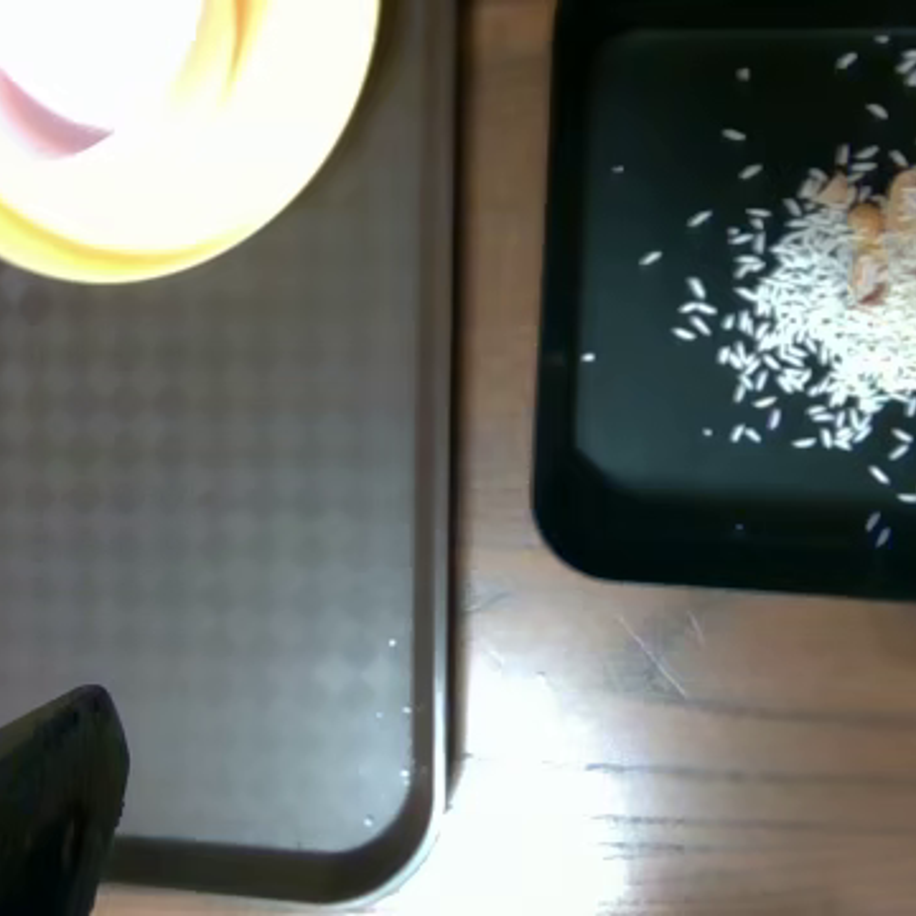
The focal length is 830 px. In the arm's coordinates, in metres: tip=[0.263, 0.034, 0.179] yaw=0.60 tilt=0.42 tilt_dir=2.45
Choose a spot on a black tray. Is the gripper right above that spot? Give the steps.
Black tray: pixel (777, 540)
Spot straight below the gripper: (579, 557)
Error right in the image ≈ 0.064 m
Error up in the image ≈ 0.003 m
Image right, in the arm's axes = (cos(yaw), sin(yaw)) = (cos(0.60), sin(0.60)) = (0.825, 0.565)
Image up, in the arm's axes = (-sin(yaw), cos(yaw)) = (-0.565, 0.825)
Move = error right × image right + error up × image up = 0.064 × (0.825, 0.565) + 0.003 × (-0.565, 0.825) = (0.051, 0.039) m
Target = tip + move = (0.263, 0.034) + (0.051, 0.039) = (0.314, 0.073) m
Length of the move = √(0.051² + 0.039²) = 0.064 m
Lined up (within 0.02 m)? 0.064 ≥ 0.02, so no
